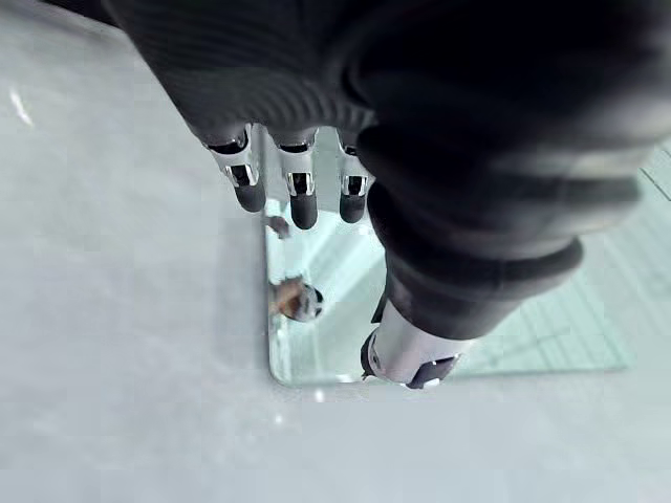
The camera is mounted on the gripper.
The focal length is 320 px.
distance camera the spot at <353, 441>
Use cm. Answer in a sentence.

The distance between the lens and the spot at <353, 441> is 23.2cm.

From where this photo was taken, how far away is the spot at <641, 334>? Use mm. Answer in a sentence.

From the viewpoint of this photo, the spot at <641, 334> is 443mm away.

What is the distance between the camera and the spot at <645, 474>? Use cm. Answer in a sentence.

The camera sees the spot at <645, 474> at a depth of 35.4cm.

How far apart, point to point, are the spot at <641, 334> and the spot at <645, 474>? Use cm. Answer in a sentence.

The 3D distance between the spot at <641, 334> and the spot at <645, 474> comes to 18.1cm.

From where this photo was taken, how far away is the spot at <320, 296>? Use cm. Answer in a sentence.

The spot at <320, 296> has a depth from the camera of 27.6cm.

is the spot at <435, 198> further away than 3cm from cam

Yes

